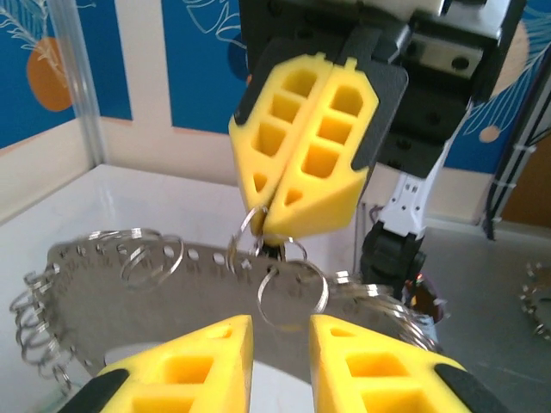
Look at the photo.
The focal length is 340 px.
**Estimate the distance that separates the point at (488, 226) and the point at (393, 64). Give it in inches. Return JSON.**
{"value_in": 30.9}

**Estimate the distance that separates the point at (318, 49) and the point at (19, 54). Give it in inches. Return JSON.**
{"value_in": 32.7}

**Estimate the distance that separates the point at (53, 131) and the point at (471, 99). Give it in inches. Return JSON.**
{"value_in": 36.5}

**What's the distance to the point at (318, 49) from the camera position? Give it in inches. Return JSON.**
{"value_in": 4.8}

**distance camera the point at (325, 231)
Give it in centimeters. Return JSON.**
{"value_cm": 11.9}

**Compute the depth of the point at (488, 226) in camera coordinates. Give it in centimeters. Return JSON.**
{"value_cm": 75.8}

